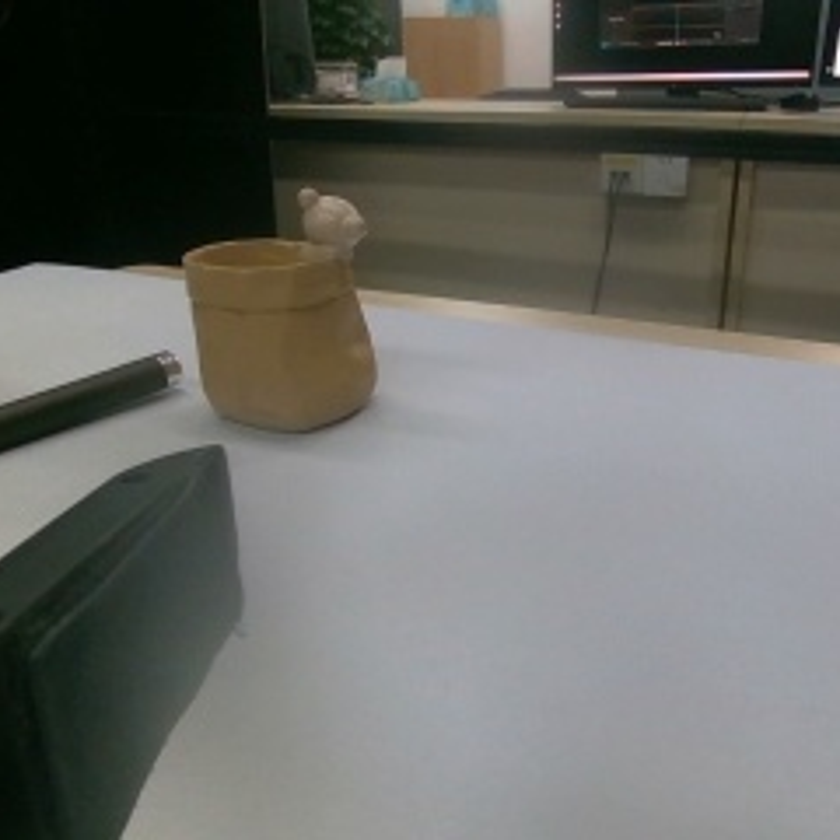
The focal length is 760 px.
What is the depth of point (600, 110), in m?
1.486
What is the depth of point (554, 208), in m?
1.559
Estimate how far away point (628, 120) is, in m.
1.406
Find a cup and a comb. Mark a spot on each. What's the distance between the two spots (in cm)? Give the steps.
Cup: pixel (281, 330), depth ≈ 33.6 cm
Comb: pixel (40, 411), depth ≈ 34.9 cm
Difference across the image ≈ 12.2 cm
Depth difference = 34.9 - 33.6 = 1.3 cm
Total distance = √(difference across the image² + depth difference²) = √(12.2² + 1.3²) = 12.3 cm
